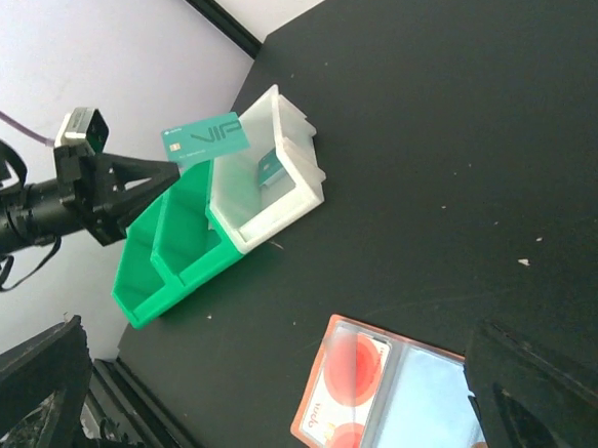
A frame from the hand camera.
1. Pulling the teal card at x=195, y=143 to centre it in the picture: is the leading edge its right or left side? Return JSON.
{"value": "right"}
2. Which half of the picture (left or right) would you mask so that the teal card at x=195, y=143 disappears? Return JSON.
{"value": "left"}
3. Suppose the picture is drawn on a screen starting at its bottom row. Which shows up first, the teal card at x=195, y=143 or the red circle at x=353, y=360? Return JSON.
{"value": "the red circle"}
